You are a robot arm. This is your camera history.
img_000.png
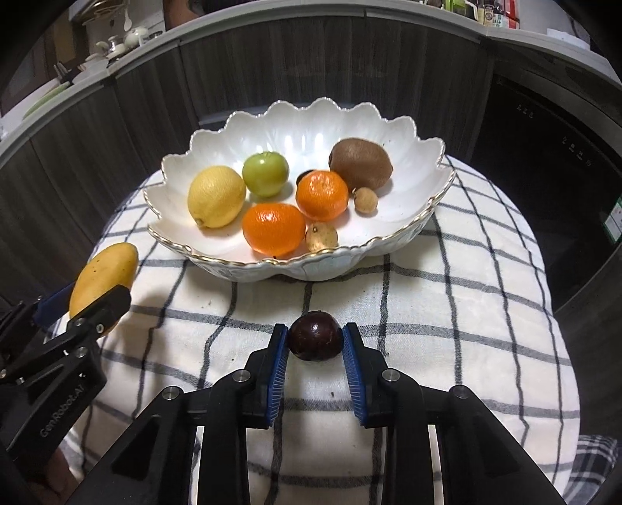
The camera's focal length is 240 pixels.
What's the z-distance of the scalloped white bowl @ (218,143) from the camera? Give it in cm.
26 centimeters
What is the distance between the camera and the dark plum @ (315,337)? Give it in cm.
11 centimeters
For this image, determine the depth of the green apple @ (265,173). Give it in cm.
21 centimeters
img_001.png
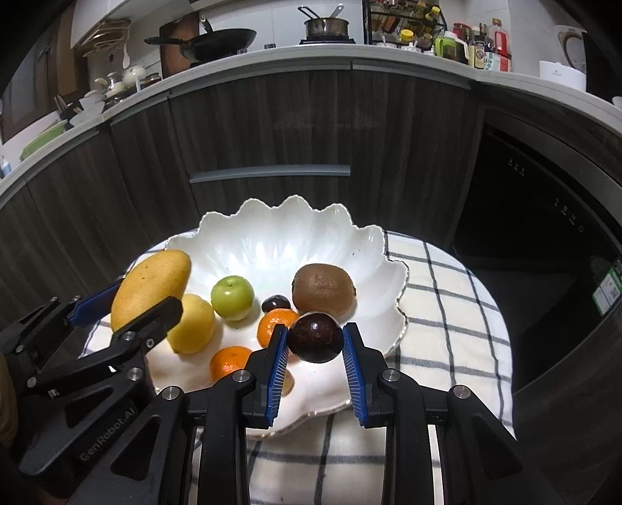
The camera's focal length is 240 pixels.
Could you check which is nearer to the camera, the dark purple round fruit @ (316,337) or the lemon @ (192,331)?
the dark purple round fruit
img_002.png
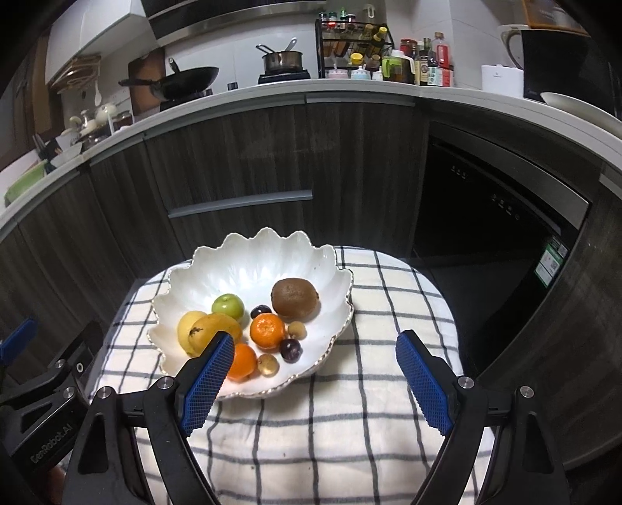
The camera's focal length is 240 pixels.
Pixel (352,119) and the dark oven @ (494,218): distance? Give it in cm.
51 centimeters
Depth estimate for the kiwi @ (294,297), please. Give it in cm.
31 centimeters
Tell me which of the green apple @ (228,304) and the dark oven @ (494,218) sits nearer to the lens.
the green apple
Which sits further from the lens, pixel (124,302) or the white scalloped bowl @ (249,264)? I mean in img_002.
pixel (124,302)
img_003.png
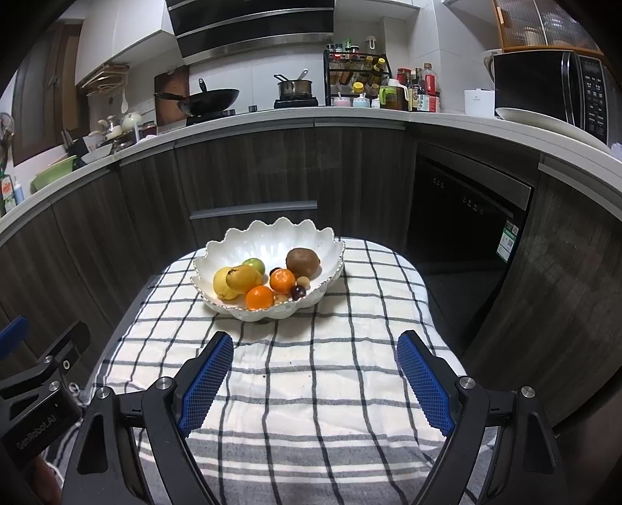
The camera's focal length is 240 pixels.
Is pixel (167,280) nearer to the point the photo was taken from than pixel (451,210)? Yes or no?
yes
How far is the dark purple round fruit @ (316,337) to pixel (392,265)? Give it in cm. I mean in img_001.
14 centimeters
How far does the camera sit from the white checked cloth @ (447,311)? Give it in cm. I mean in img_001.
26 centimeters
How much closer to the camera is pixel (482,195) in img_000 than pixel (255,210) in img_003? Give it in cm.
73 centimeters
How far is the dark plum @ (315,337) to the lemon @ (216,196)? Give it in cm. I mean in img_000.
15 centimeters
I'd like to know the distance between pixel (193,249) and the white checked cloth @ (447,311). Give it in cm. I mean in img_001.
33 centimeters
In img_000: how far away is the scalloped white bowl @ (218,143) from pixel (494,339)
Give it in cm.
36 centimeters
